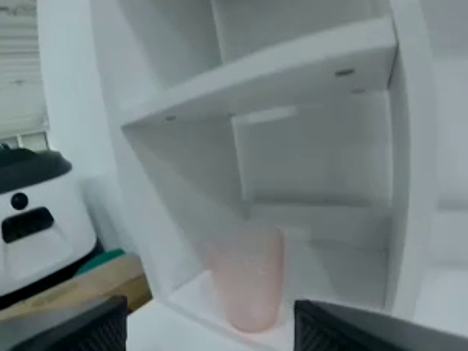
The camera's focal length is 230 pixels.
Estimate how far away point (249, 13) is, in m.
0.331
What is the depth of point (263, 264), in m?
0.211
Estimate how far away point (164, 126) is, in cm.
29.4
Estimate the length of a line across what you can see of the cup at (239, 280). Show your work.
Actual size ≈ 7.4 cm
Edge pixels: (212, 280), (284, 280)
Size in the image = 284 − 212 = 72 px
